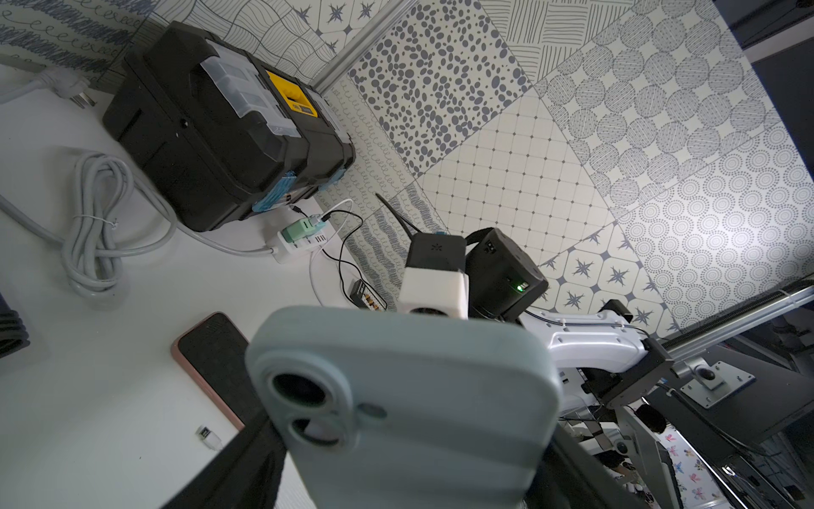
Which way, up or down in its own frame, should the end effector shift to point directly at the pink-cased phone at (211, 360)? down
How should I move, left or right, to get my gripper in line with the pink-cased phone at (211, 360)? left
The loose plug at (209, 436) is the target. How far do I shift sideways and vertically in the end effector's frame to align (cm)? left: 19.1 cm / down: 19.5 cm
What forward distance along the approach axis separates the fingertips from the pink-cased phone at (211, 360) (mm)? 166 mm
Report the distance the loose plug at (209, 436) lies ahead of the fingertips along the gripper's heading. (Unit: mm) 111 mm
